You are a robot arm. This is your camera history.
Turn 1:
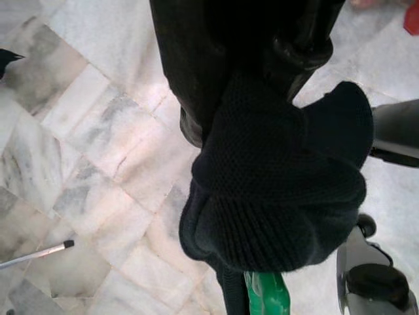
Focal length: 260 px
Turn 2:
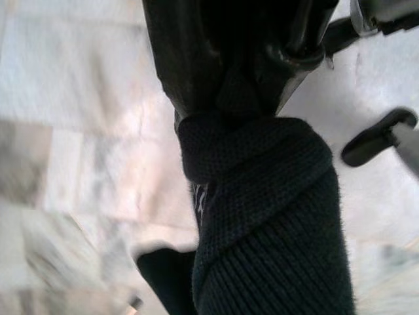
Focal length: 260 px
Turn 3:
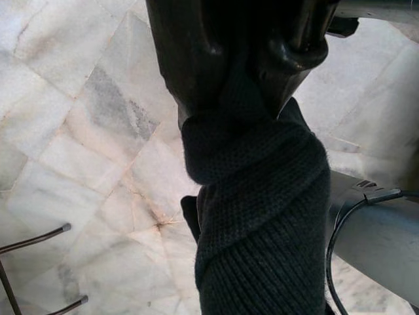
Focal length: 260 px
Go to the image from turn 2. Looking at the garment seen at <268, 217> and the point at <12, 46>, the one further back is the point at <12, 46>.
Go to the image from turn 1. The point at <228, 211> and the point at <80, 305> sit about 115.4 centimeters from each other.
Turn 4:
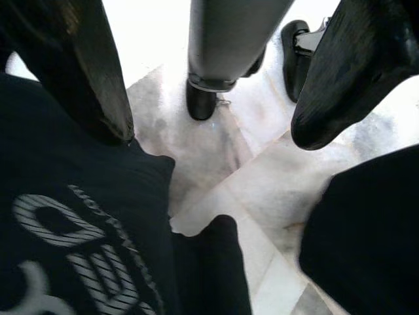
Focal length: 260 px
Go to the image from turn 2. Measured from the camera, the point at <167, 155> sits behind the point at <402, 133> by 23.0 centimeters.
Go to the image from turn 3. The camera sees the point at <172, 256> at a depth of 104.0 centimeters.
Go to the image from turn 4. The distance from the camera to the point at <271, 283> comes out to 63.9 centimeters.
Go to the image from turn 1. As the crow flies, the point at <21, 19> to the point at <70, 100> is 34.2 centimeters.
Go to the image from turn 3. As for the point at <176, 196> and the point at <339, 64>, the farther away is the point at <176, 196>.
